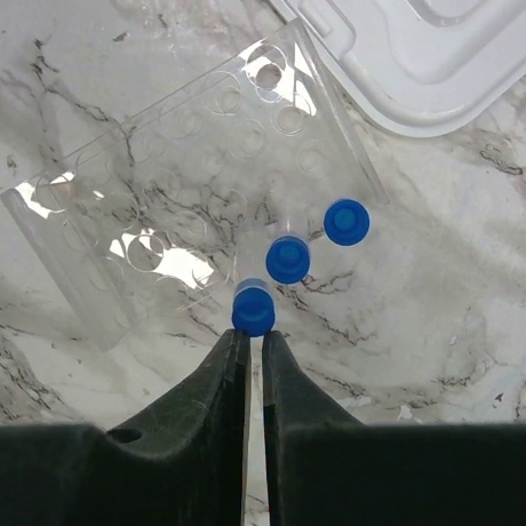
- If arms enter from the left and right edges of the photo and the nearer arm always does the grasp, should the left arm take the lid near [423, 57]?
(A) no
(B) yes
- (A)
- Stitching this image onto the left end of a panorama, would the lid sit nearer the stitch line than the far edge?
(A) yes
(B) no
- (A)
